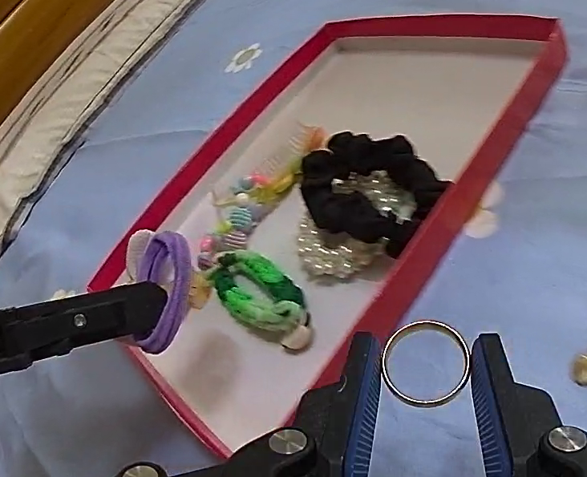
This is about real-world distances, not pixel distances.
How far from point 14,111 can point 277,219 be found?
0.810 metres

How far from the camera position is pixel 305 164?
0.858 feet

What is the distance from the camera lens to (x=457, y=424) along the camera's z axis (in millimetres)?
168

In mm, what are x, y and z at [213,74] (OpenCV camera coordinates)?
(-92, -172, 509)

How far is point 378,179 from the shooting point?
24.7cm

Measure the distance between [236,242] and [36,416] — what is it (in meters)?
0.208

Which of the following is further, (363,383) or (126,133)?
(126,133)

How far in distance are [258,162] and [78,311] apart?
20.6 centimetres

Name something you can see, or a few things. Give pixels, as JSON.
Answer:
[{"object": "thin metal ring", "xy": [427, 364]}]

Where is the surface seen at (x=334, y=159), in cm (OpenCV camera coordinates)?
(2.1, -4.1, 25.2)

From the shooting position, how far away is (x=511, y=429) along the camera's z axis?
0.077m

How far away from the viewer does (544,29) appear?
24.6 centimetres

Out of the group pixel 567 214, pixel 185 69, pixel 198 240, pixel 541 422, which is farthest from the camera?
pixel 185 69

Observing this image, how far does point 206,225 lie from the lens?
339 millimetres

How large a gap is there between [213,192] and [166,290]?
0.169 m

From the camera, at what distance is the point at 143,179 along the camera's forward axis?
0.447 metres

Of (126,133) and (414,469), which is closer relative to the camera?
(414,469)

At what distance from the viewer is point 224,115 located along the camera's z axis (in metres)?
0.434
